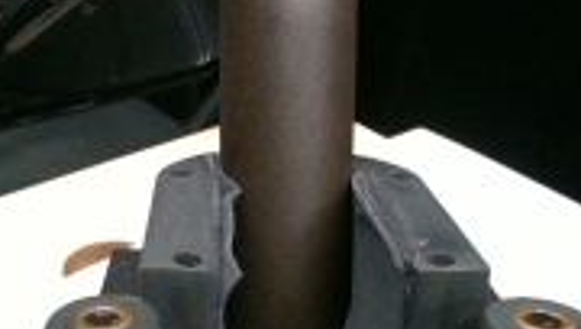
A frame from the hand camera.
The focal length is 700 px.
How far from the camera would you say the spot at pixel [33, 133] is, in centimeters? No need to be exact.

81

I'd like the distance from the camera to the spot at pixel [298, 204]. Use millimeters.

97

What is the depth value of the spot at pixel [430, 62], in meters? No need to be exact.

1.18

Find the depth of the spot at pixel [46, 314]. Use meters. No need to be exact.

0.28

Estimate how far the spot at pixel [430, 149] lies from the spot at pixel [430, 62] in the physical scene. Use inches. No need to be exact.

29

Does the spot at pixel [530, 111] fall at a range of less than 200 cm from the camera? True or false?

True.

